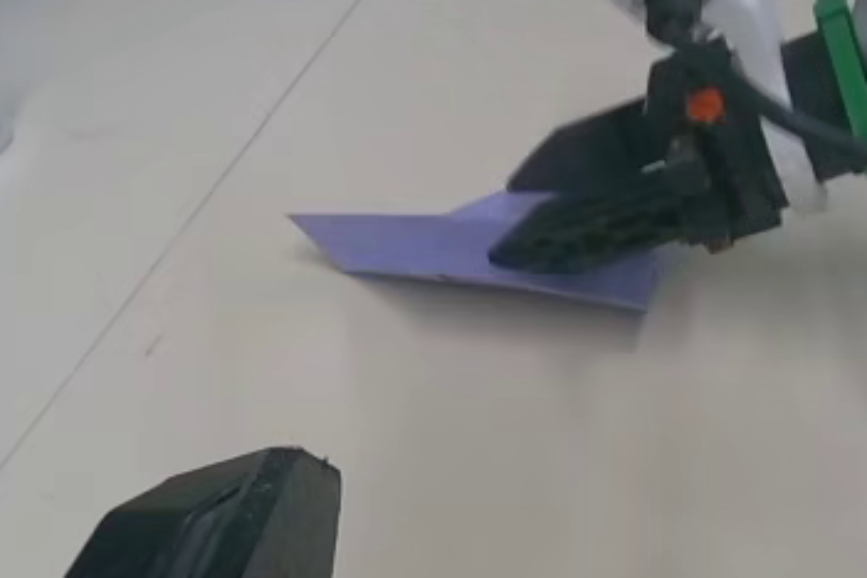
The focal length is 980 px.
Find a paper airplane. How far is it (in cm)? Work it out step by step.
Location: (426, 245)
Endpoints: (471, 286), (483, 197)
Size in the image = sqrt((483 - 471)^2 + (286 - 197)^2) = 90 px
Physical size: about 3.3 cm
Depth = focal length * physical size / size in the image = 980 * 3.3 / 90 = 35.9 cm
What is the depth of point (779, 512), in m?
0.289
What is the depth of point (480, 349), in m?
0.340
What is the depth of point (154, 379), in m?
0.336
